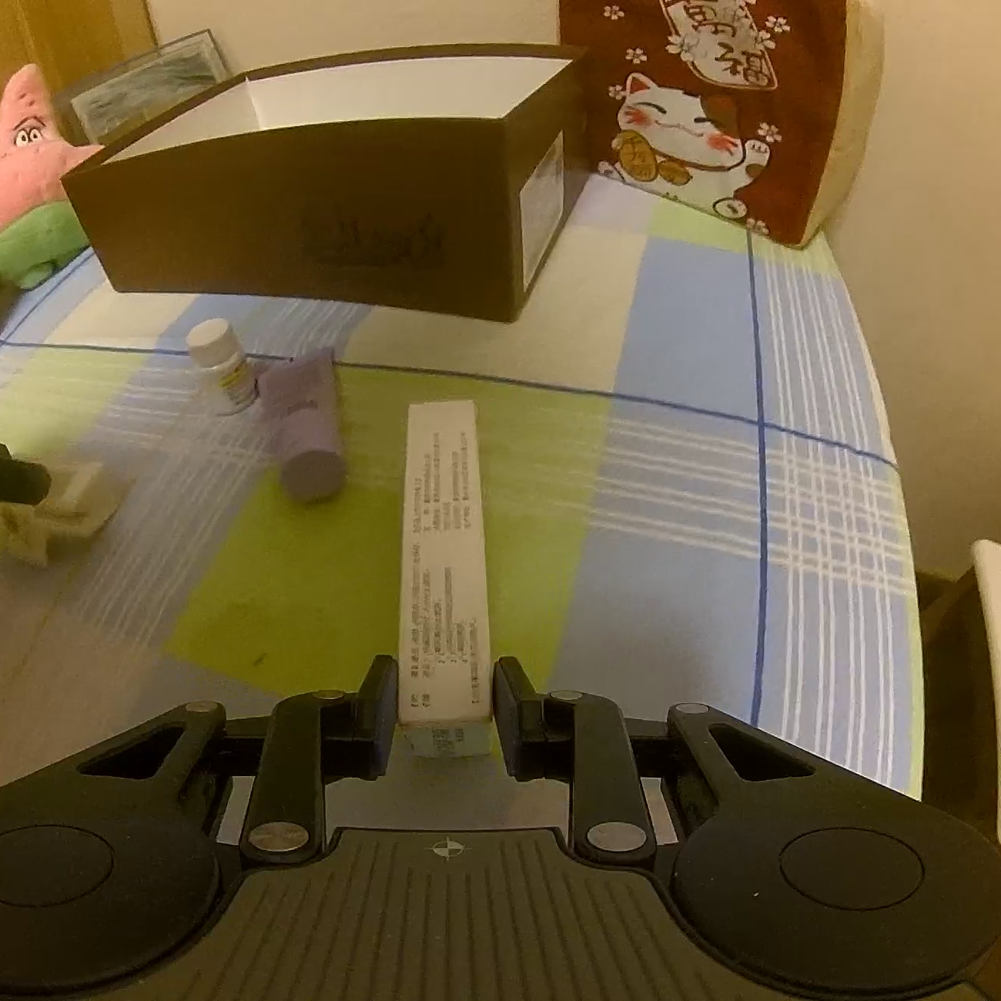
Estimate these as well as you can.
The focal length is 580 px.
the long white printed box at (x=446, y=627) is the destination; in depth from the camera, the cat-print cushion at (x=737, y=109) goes closer
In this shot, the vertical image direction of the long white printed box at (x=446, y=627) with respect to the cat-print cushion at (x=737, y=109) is down.
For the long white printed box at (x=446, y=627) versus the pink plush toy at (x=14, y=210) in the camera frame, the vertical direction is down.
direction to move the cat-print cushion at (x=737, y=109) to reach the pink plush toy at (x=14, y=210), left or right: left
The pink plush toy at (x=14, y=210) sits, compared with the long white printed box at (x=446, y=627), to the left in the photo.
